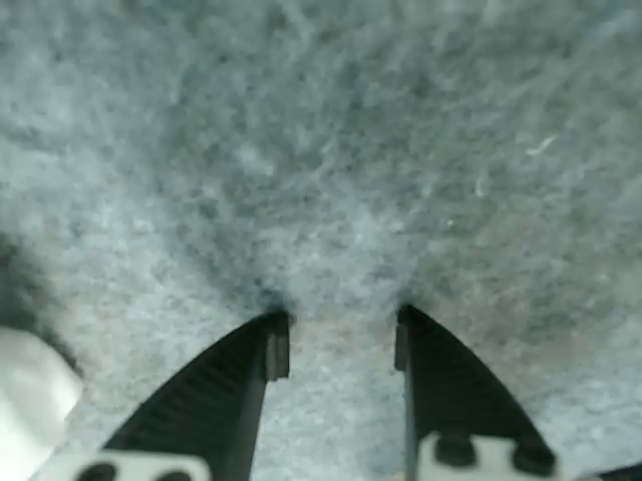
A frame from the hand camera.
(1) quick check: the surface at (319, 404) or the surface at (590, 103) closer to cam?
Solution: surface at (590, 103)
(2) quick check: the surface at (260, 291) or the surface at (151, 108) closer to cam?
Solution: surface at (151, 108)
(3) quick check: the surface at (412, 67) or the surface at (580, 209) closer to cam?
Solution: surface at (412, 67)
